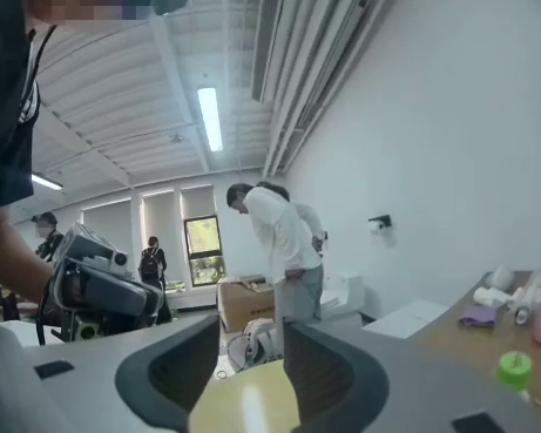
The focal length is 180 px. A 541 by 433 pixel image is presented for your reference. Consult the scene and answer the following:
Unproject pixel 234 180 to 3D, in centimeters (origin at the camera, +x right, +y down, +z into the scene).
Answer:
(-71.1, -72.7, 344.7)

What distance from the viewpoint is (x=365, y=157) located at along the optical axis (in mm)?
1443

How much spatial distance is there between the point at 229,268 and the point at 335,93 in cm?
301.8

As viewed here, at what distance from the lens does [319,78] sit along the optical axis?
1510 mm

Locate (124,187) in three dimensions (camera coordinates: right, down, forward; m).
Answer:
(-2.816, -0.629, 2.826)

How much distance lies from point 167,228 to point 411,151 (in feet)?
12.072

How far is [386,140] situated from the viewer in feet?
3.882

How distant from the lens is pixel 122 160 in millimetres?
2315

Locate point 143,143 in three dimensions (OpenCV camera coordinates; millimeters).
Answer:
(-1830, -1110, 2166)

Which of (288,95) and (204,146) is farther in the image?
(204,146)

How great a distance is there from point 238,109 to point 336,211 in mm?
1750

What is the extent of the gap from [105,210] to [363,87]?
15.124ft

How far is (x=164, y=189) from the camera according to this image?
124.86 inches

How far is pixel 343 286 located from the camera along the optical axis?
4.951ft

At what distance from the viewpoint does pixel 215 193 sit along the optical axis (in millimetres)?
3351

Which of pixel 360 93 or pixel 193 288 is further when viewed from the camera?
pixel 193 288

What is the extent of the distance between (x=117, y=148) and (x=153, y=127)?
0.757 meters

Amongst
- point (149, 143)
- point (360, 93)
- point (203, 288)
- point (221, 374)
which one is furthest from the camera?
point (203, 288)

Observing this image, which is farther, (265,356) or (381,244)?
(381,244)

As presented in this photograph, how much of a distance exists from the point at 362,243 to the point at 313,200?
1060mm

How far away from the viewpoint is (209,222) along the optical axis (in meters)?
3.357

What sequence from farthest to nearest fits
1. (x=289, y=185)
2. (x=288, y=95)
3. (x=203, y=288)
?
(x=289, y=185), (x=203, y=288), (x=288, y=95)

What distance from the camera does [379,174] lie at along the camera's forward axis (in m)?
1.325
